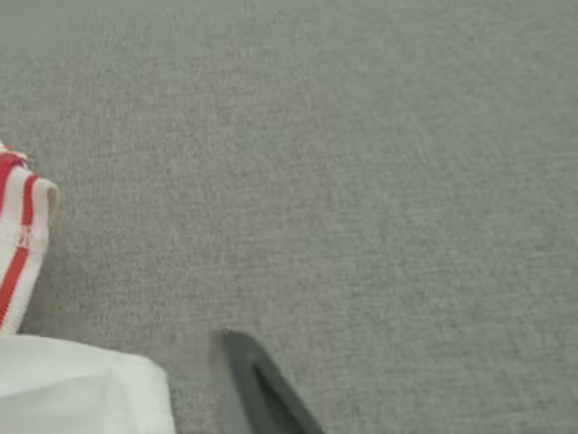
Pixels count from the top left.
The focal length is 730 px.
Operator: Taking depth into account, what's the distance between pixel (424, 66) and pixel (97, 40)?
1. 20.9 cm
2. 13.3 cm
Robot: 2. 13.3 cm
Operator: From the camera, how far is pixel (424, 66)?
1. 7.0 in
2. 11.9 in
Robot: 2. 11.9 in
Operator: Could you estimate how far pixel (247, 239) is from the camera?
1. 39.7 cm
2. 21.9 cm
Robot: 2. 21.9 cm
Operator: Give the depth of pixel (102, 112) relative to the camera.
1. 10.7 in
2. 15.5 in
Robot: 1. 10.7 in
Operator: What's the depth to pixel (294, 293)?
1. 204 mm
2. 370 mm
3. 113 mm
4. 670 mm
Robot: 1. 204 mm
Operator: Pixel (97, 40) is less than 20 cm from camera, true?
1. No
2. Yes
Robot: 1. No
